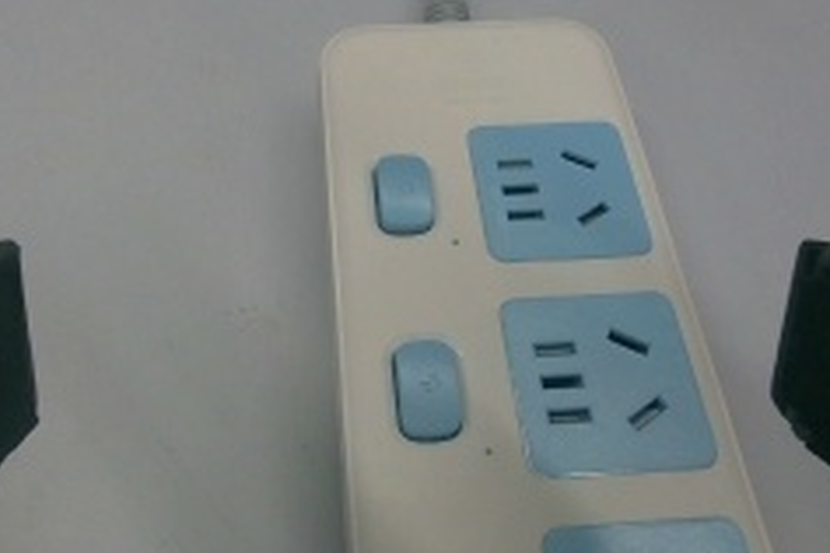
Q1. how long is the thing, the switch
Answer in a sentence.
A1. Lengthwise, the switch comes in at around 1.8 centimetres.

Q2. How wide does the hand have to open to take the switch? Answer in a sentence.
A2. Edge to edge, the switch spans 1.1 centimetres.

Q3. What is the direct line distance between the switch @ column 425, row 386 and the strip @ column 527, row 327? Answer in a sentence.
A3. The distance of the switch from the strip is about 2.3 centimetres.

